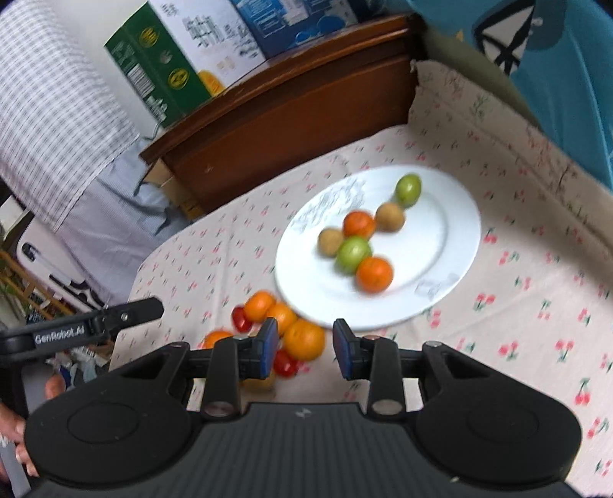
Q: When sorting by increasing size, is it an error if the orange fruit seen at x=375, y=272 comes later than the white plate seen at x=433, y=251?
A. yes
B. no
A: A. yes
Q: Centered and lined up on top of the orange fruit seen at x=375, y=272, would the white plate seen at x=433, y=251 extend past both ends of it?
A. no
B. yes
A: B. yes
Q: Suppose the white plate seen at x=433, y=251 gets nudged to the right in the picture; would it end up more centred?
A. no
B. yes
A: A. no
